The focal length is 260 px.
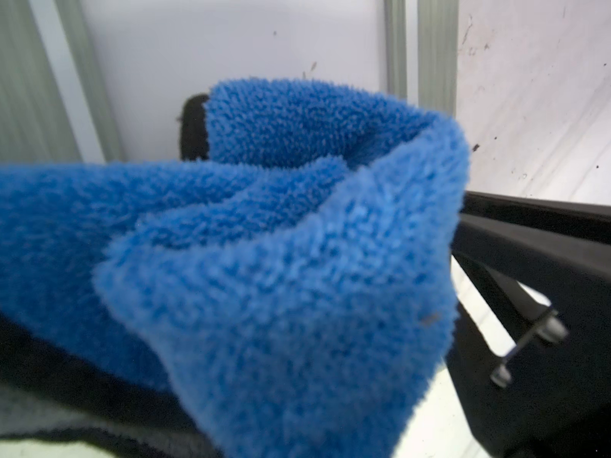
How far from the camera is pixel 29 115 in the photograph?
7.6 centimetres

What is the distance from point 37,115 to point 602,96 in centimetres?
28.0

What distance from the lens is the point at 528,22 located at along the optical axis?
12.1 centimetres

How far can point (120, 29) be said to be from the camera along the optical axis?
0.253 ft

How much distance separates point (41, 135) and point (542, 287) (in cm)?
14.2

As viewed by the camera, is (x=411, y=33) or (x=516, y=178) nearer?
(x=411, y=33)

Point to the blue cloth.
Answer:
(277,238)

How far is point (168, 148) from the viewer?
0.290ft

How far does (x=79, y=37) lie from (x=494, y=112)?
17.0 cm

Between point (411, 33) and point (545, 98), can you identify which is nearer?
point (411, 33)

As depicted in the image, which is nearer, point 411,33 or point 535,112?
point 411,33

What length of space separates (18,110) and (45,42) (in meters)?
0.02

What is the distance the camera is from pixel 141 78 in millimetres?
82

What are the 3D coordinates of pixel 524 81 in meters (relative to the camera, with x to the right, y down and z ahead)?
(0.118, -0.074, 0.128)

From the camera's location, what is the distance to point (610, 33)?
5.51 inches

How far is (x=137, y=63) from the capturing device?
0.264ft

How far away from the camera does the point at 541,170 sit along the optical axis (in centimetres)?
14.8

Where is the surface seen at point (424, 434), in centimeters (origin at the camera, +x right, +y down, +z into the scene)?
(8.2, 13.1, 17.2)
